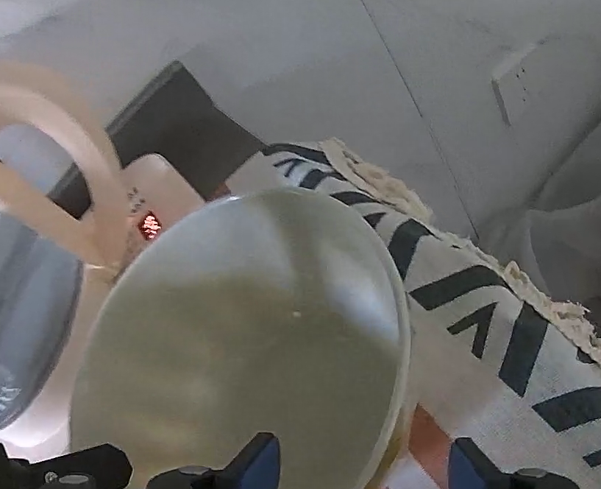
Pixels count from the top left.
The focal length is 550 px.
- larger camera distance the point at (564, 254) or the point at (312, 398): the point at (564, 254)
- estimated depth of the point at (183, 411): 21 centimetres
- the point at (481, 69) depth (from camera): 59 centimetres
